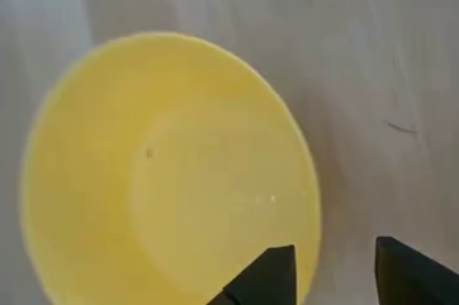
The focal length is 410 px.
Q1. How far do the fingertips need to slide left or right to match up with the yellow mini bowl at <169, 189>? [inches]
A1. left: 2.6 inches

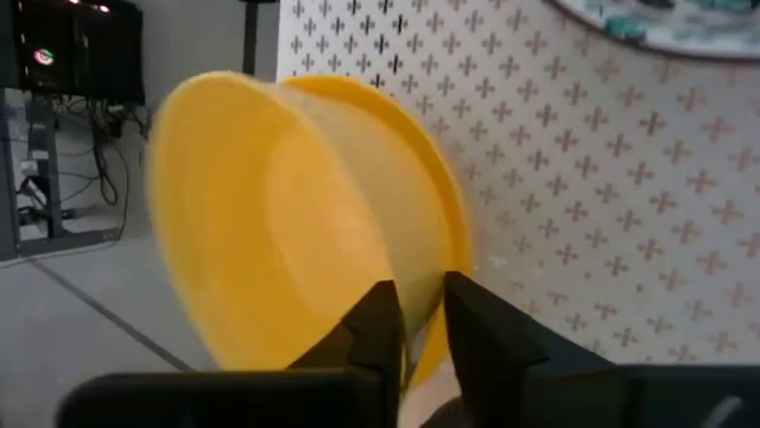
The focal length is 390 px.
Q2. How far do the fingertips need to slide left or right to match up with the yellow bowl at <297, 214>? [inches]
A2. left: 1.8 inches

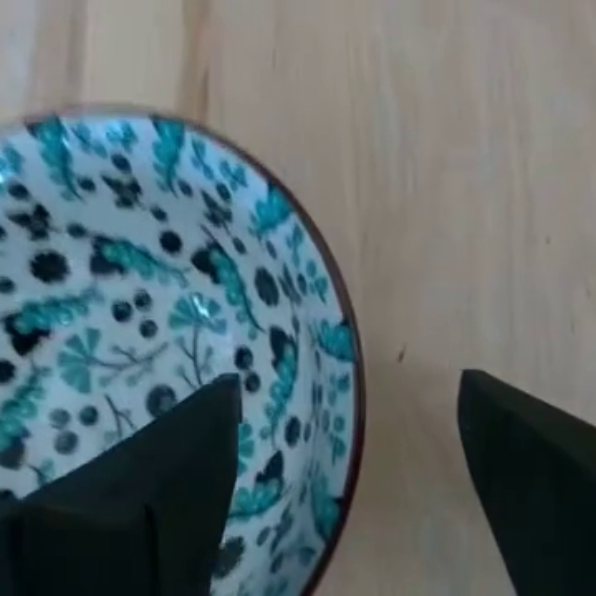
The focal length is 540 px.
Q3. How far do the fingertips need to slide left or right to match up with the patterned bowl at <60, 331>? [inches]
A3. left: 2.9 inches

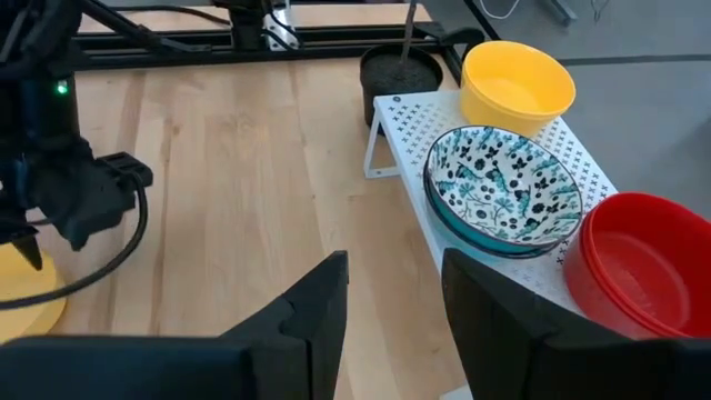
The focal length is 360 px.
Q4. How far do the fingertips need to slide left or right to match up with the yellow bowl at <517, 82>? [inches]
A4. right: 7.1 inches

